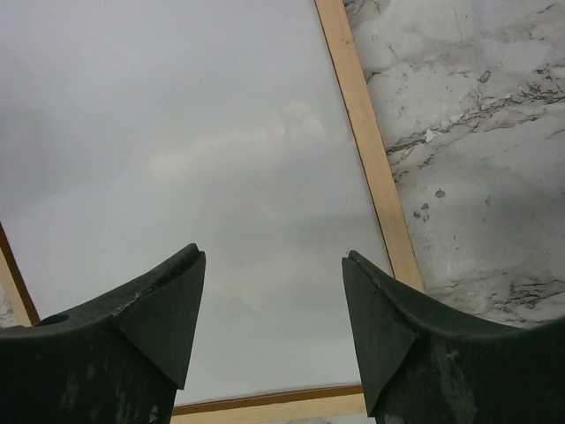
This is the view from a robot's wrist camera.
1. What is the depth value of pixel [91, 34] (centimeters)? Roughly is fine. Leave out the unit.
26
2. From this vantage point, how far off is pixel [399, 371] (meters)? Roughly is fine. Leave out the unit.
0.08
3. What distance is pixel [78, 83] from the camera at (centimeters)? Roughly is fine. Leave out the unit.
27
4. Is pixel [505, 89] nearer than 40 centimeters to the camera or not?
yes
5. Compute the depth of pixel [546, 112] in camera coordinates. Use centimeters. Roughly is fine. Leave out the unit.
20
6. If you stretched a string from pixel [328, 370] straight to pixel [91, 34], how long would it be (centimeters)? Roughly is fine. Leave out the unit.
31
